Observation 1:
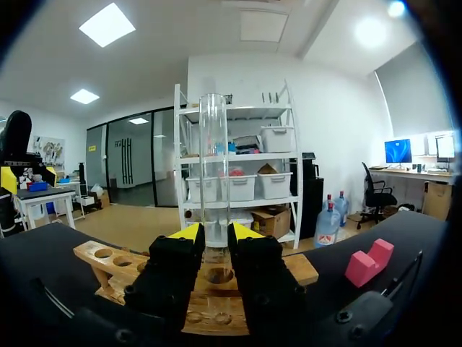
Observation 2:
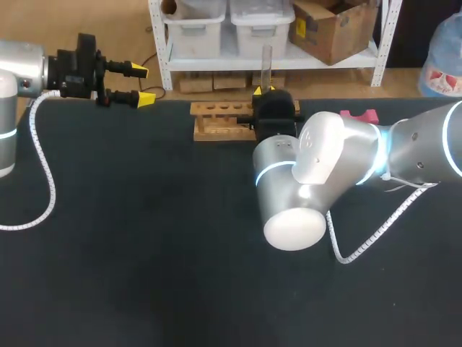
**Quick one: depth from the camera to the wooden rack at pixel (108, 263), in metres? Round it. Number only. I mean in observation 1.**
0.1

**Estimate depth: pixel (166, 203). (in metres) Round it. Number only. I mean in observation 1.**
3.3

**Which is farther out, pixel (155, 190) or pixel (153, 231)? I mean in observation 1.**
pixel (155, 190)

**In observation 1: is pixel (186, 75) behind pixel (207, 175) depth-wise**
Yep.

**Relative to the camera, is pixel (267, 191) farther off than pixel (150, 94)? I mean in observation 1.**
Nope.

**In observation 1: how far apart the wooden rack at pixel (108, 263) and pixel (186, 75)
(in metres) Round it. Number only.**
3.0

